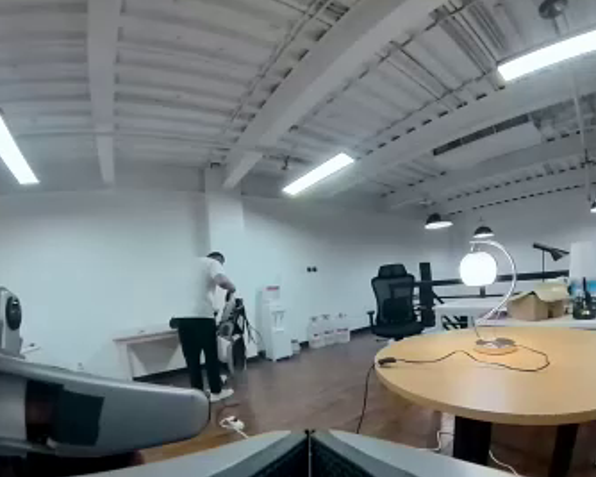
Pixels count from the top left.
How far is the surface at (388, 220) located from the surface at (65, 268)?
19.6 feet.

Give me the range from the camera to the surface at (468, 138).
10.4 feet.

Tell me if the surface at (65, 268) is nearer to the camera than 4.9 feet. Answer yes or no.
No.

